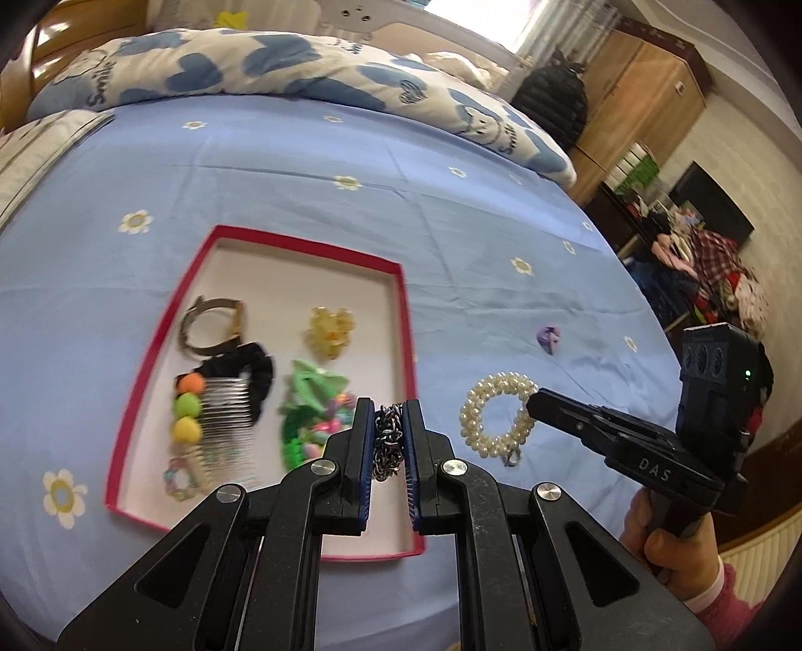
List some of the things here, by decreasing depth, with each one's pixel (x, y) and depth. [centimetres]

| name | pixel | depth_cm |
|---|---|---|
| purple hair clip | [548, 337] | 39.9 |
| colorful ball hair clip | [329, 333] | 25.6 |
| black scrunchie | [251, 357] | 22.3 |
| pearl bracelet | [519, 384] | 19.3 |
| silver metal comb | [226, 447] | 17.6 |
| colorful ball hair clip | [186, 429] | 16.1 |

